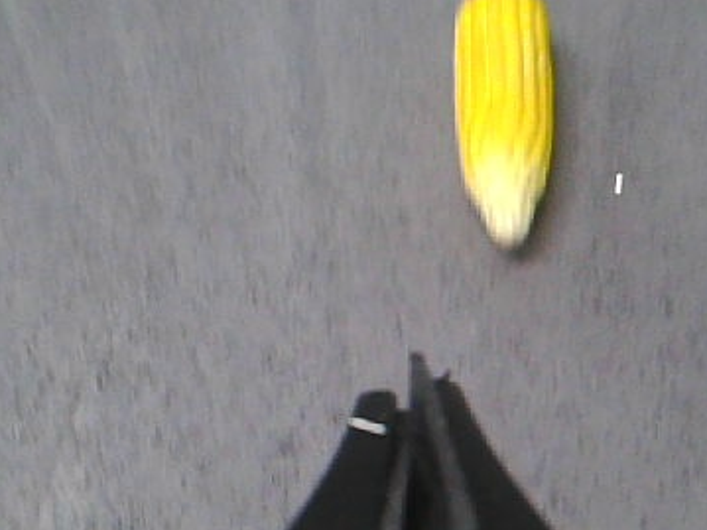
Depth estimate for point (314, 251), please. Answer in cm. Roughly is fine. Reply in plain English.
Close to 44 centimetres.
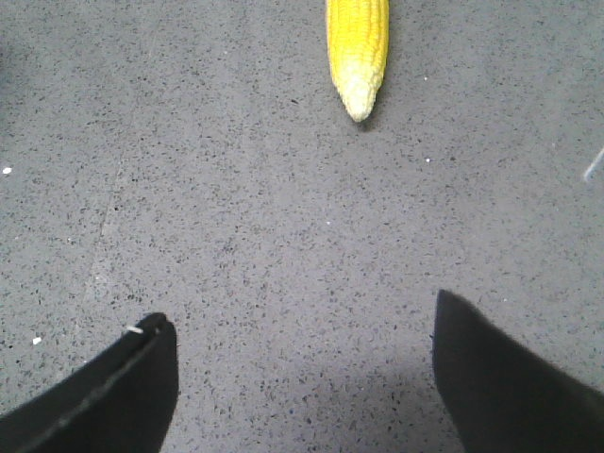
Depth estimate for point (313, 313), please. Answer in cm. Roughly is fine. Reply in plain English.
Close to 27 centimetres.
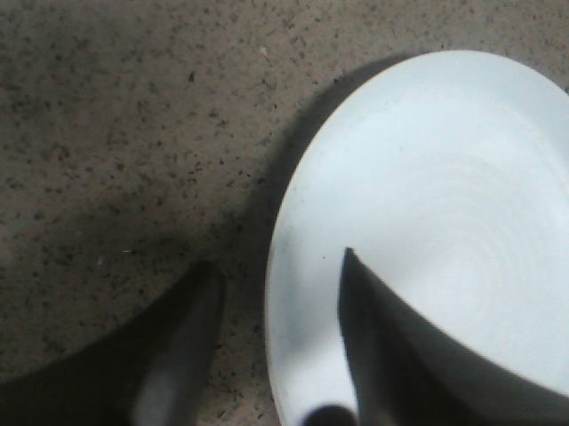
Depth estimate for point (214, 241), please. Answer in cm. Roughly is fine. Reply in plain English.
Close to 14 centimetres.
